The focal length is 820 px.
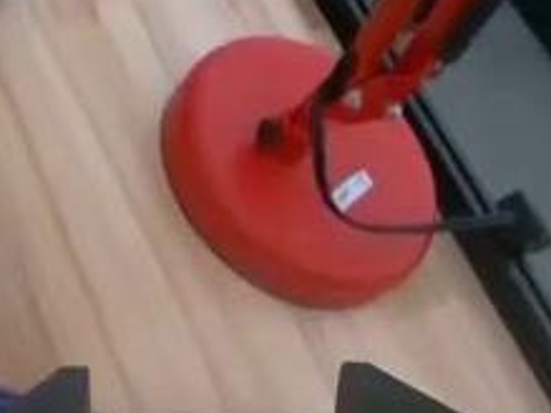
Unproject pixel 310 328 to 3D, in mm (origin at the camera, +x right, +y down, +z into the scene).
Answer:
(15, 57, 384)

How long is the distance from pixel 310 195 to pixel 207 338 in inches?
3.34

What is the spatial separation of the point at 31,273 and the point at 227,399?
0.097 metres

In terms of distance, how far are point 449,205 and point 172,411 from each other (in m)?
0.218

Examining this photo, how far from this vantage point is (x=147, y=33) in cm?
42.8

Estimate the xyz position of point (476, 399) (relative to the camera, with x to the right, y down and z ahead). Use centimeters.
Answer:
(9.7, 9.6, 41.9)

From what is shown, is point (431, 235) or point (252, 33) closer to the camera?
point (431, 235)

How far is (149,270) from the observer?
0.352 m

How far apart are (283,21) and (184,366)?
23.9 cm

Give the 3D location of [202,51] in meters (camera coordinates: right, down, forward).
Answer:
(-0.041, -0.083, 0.444)

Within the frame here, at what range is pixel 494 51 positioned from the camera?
2.381 metres

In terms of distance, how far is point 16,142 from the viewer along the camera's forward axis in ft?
1.141

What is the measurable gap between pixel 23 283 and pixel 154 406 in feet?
0.237

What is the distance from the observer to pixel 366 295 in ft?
1.282

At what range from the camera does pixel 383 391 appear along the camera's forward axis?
0.098 m

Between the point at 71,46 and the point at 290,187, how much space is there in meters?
0.127

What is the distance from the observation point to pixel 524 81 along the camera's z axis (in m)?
2.385

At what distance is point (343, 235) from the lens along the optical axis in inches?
15.29

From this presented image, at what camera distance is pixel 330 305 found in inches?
15.37
